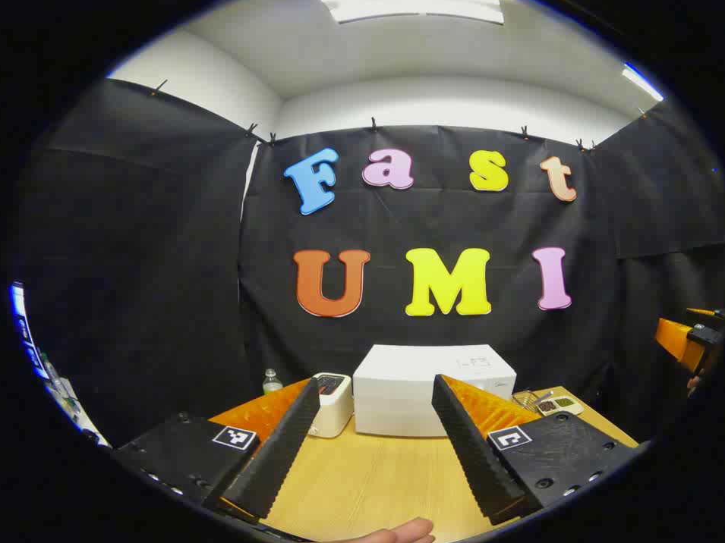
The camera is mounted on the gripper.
When you look at this picture and think about how far things are from the camera, which would you say is nearer, the surface at 543,196 or the surface at 244,419? Tell me briefly.
=> That's the surface at 244,419.
For this image, determine the depth of the surface at 345,252. Tell me briefly.
=> Close to 94.0 centimetres.
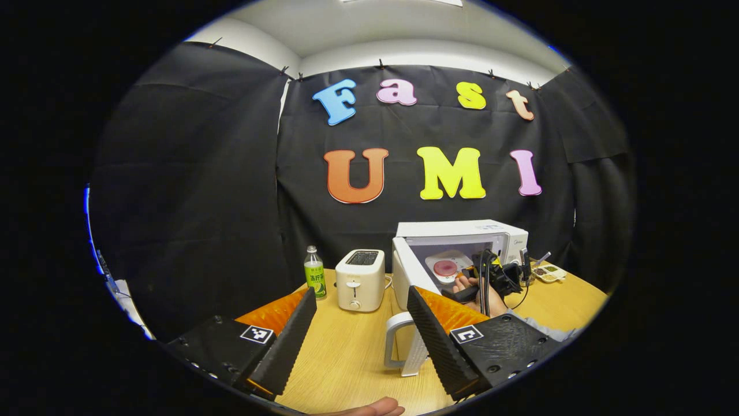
For this image, determine the depth of the surface at 227,260. Tell me briefly.
=> Close to 60.4 centimetres.
